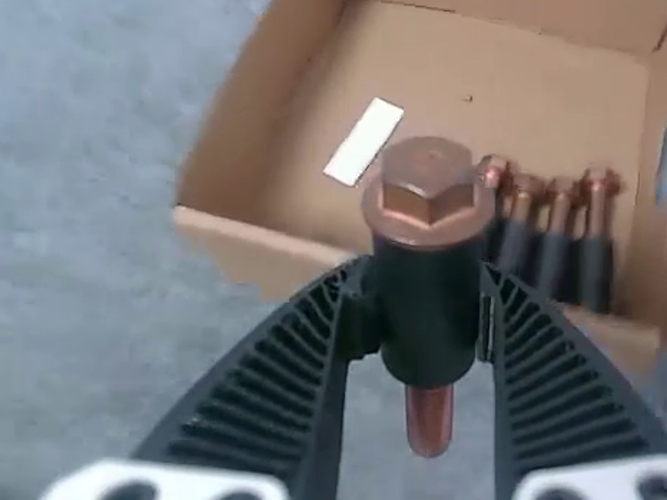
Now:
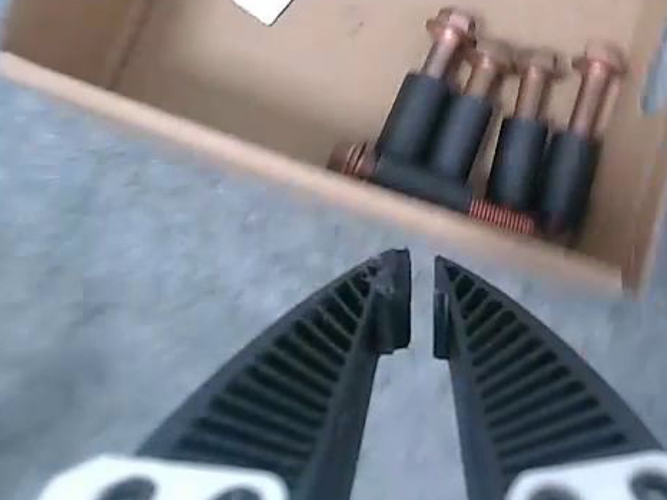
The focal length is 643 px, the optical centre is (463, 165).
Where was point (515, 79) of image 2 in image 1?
[547, 206]
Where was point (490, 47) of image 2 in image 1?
[524, 181]
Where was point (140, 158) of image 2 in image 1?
[259, 299]
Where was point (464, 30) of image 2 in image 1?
[502, 170]
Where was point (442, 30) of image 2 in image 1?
[486, 172]
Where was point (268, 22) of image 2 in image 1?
[351, 184]
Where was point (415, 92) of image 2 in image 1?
hidden
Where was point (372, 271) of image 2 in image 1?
on the gripper
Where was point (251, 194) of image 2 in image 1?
hidden
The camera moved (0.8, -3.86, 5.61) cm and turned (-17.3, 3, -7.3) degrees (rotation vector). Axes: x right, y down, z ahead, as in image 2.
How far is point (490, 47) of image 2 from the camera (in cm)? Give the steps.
Match in image 1: (524, 181)
Lens distortion: small
Corrected for the turn = (524, 181) rotated by (17.3, -3, 7.3) degrees = (502, -11)
Disparity in y = -11 − 47 = -58 px
Pixels from centre = -11 − 165 = -176 px
Depth = (focal length × move down − pixels from centre × move ahead) / disparity = (643 × (-3.86) − (-176) × 5.61) / (-58) = (-2481.98 − (-987.36)) / (-58) = -1494.62 / (-58) = 25.8 cm
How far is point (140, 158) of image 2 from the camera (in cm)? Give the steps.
Match in image 1: (259, 299)
Lens distortion: small
Corrected for the turn = (259, 299) rotated by (17.3, -3, 7.3) degrees = (220, 75)
Disparity in y = 75 − 158 = -83 px
Pixels from centre = 75 − 165 = -90 px
Depth = (focal length × move down − pixels from centre × move ahead) / disparity = (643 × (-3.86) − (-90) × 5.61) / (-83) = (-2481.98 − (-504.9)) / (-83) = -1977.08 / (-83) = 23.8 cm
